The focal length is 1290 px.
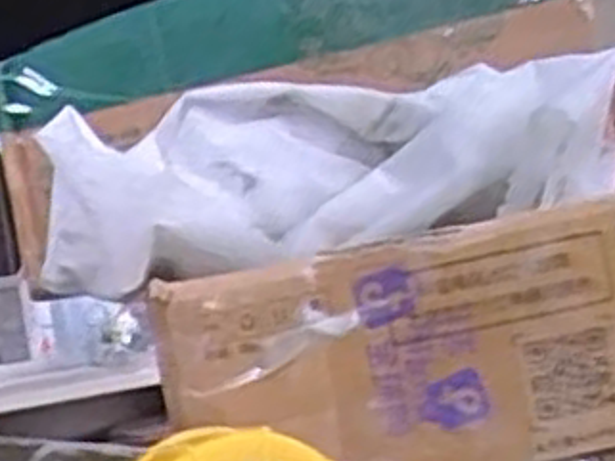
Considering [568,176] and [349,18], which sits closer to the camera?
[568,176]

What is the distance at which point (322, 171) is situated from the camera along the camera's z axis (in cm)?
45.1

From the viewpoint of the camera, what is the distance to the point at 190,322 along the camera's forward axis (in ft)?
1.409

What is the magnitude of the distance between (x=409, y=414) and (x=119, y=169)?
4.95 inches

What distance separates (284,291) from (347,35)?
0.540 ft

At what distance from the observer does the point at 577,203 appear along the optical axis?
0.436 m

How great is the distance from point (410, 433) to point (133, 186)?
123 millimetres

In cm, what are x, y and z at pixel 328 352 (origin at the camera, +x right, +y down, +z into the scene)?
(0.7, 4.0, 42.6)

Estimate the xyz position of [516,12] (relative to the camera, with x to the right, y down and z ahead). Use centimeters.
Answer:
(8.3, -8.7, 53.6)

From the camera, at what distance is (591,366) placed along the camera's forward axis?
0.433m

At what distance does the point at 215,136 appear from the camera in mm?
457

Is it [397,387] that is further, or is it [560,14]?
[560,14]

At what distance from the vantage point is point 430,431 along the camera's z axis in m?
0.429

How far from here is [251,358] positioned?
16.74 inches

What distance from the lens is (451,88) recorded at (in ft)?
1.502

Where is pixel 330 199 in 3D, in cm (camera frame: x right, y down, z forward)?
(0.8, -1.0, 44.6)

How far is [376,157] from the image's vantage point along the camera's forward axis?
0.458 meters

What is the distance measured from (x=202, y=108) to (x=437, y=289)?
0.352 feet

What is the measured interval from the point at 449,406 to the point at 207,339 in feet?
0.270

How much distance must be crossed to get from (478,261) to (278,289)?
65mm
